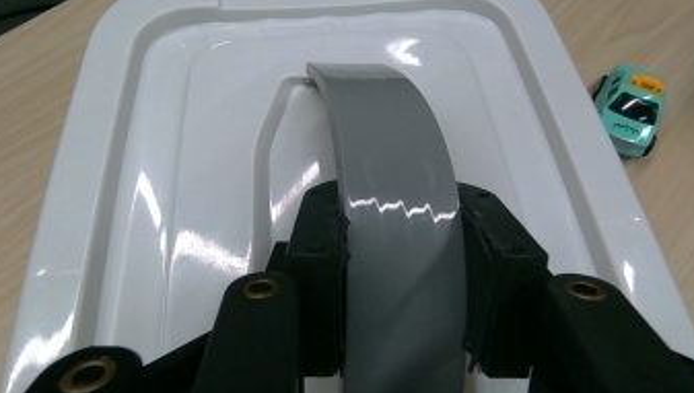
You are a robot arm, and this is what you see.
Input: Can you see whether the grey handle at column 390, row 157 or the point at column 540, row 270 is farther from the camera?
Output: the grey handle at column 390, row 157
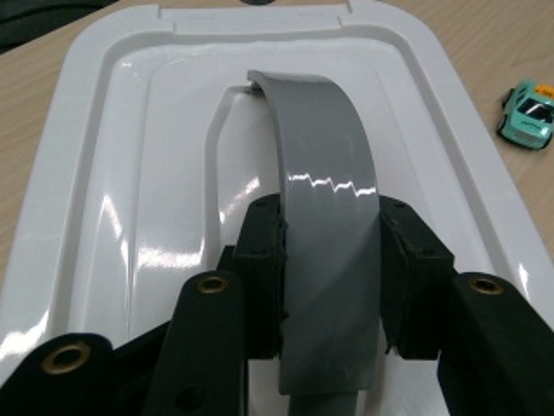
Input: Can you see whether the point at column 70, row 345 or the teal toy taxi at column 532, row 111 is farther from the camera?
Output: the teal toy taxi at column 532, row 111
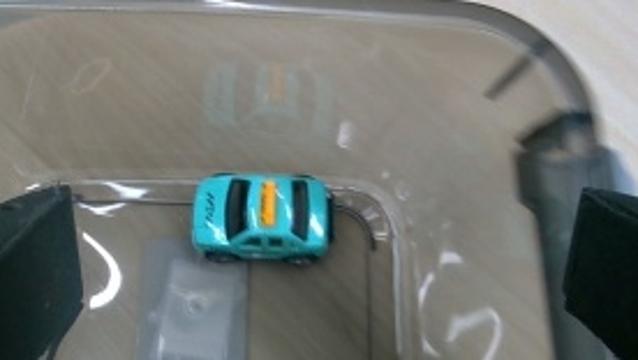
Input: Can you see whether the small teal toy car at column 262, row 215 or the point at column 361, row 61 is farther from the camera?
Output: the small teal toy car at column 262, row 215
